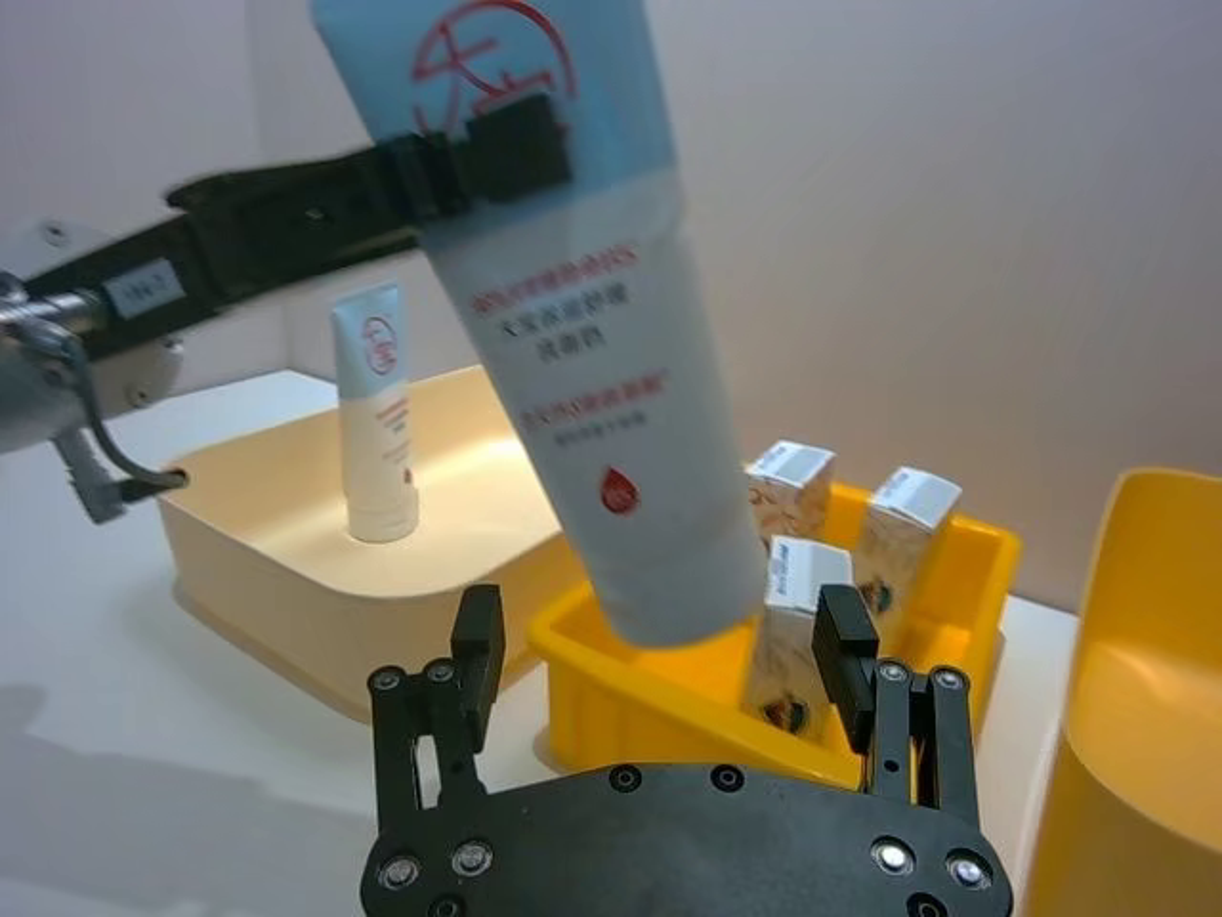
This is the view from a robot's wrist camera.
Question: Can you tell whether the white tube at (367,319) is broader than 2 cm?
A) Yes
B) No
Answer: A

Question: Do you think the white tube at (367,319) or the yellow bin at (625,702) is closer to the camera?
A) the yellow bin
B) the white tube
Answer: A

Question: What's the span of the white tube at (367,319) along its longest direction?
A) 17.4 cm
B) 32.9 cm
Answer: A

